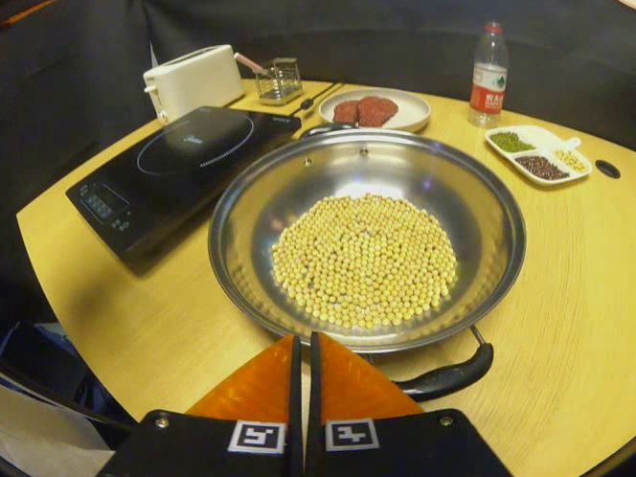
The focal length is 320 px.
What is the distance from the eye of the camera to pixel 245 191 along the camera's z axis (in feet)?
0.949

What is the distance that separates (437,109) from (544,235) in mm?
386

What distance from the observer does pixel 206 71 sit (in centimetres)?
54.0

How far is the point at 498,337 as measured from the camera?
0.715 ft

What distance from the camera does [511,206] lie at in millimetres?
229

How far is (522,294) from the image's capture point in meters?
0.243

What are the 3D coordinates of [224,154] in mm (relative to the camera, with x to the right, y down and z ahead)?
(-124, -125, 378)

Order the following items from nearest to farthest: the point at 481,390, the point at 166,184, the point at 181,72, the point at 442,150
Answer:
1. the point at 481,390
2. the point at 442,150
3. the point at 166,184
4. the point at 181,72

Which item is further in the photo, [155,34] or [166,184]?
[155,34]

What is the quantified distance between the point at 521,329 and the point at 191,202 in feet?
1.198

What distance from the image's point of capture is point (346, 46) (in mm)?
593

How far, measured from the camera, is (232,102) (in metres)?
0.660

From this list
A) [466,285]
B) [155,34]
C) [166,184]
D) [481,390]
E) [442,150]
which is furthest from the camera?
[155,34]

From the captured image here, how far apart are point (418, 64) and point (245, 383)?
71.2 cm

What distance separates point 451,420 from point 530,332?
211mm

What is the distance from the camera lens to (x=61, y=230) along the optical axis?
1.213ft

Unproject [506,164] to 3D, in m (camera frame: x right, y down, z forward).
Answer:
(0.288, -0.120, 0.390)

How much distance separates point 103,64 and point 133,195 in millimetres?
866

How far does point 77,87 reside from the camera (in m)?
0.750

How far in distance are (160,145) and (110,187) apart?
12.1cm

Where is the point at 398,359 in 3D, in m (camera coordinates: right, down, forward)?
(0.065, 0.111, 0.223)

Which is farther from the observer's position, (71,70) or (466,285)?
(71,70)

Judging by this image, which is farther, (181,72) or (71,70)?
(71,70)
